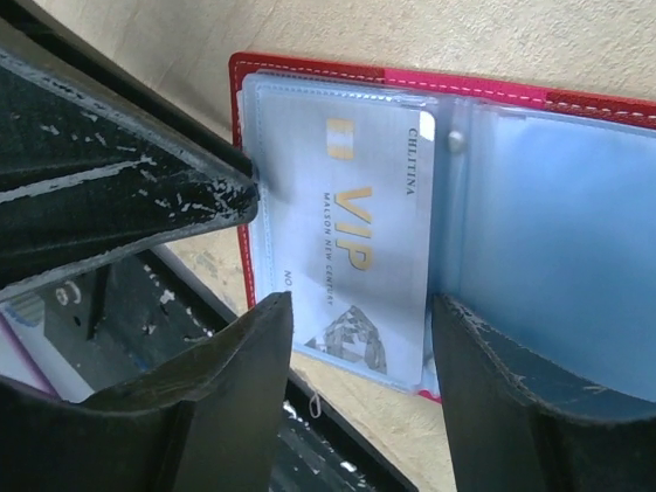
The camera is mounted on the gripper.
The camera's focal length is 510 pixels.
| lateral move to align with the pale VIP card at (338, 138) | 6 millimetres to the left |
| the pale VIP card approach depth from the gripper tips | 30 millimetres |
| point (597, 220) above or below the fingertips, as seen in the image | above |
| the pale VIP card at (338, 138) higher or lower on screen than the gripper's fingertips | higher |
